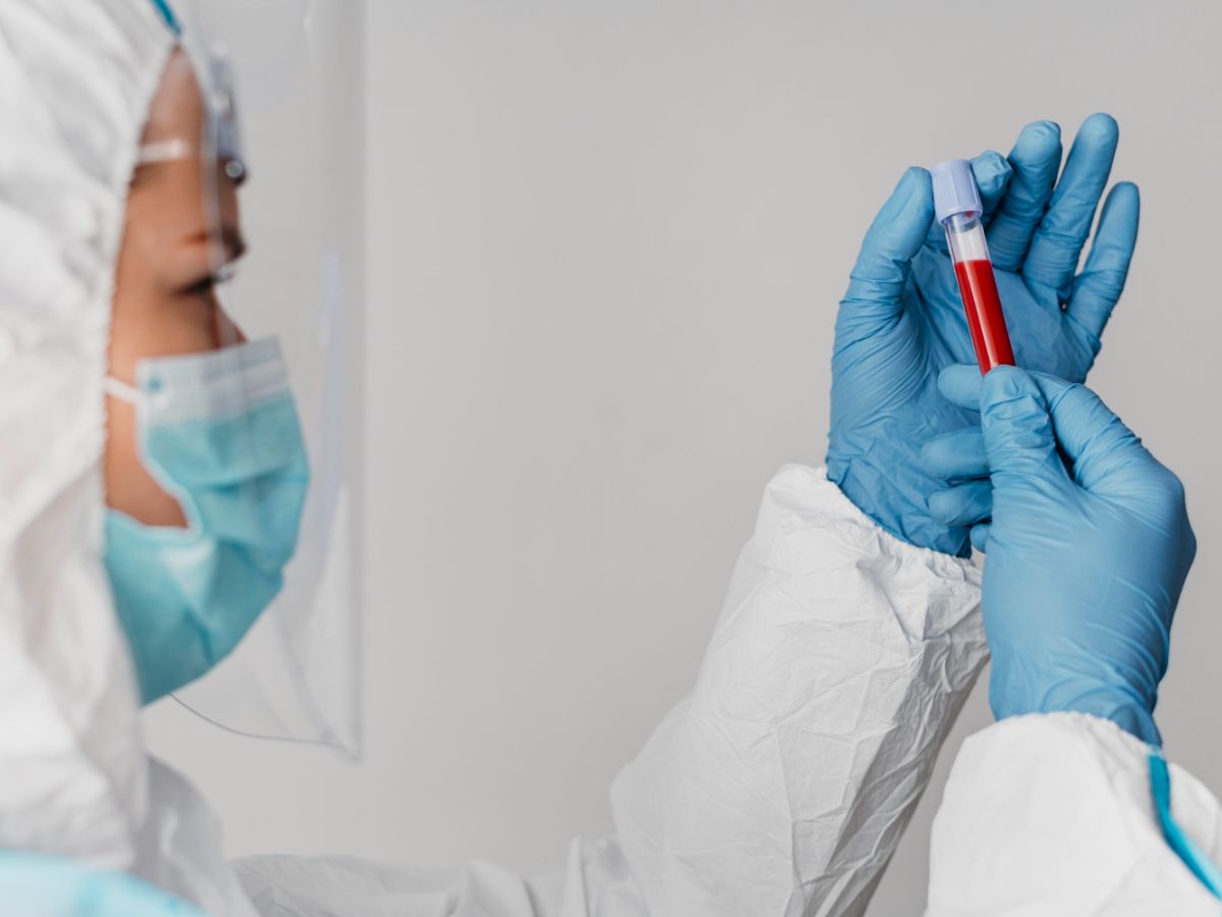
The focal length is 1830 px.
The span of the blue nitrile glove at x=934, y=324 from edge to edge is 3.9 inches.
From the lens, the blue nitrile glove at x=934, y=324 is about 29.0 inches away.
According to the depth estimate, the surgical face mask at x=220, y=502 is 22.4 inches from the camera.
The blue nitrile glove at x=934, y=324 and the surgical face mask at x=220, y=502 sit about 12.2 inches from each other.
